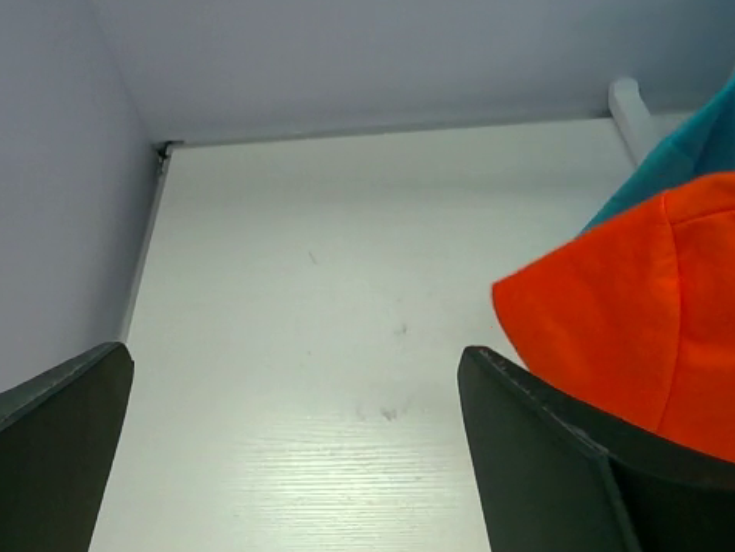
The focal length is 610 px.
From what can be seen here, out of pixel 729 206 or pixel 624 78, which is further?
pixel 624 78

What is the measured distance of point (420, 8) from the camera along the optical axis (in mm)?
654

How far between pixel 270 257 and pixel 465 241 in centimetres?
21.0

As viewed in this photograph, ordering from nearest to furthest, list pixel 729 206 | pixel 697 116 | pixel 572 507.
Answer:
pixel 572 507 < pixel 729 206 < pixel 697 116

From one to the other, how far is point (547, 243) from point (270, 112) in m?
0.375

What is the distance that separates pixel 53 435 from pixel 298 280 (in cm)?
53.8

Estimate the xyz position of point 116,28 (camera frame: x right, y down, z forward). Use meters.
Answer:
(-0.285, -0.281, 0.663)

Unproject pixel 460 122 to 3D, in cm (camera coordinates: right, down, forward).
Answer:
(11.4, -18.9, 76.4)

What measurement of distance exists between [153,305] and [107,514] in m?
0.219

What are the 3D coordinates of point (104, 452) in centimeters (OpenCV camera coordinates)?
(-5.8, 3.9, 12.8)

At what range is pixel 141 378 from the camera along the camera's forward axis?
0.585 m

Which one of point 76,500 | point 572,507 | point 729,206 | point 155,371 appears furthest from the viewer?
point 155,371

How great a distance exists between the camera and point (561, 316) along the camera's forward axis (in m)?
0.388

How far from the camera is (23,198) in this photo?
0.509 m

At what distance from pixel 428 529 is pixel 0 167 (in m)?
0.461

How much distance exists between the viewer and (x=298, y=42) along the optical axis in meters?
0.684

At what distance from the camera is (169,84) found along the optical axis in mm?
726

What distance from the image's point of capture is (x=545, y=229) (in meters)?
0.654

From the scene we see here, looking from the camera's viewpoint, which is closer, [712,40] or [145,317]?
[145,317]

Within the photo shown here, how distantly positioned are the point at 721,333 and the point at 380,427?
298mm

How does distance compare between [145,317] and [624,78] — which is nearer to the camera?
[145,317]

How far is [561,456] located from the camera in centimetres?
9.0

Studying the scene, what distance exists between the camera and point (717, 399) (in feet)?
1.053
